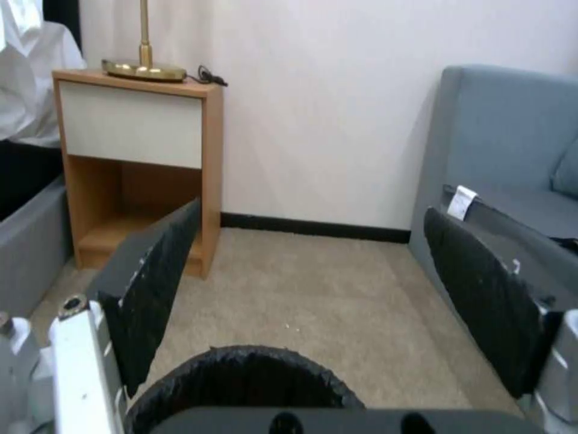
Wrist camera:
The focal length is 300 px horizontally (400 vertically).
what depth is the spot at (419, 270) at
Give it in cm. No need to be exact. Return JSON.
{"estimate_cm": 114}

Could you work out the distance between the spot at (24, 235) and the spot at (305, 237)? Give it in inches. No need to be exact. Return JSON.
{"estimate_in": 35}

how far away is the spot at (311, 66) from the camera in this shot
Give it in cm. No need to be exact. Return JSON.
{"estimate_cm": 110}

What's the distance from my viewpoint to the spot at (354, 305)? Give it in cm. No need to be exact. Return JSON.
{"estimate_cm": 93}

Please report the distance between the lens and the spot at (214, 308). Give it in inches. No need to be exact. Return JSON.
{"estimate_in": 33}

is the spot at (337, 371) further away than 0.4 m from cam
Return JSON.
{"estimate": true}

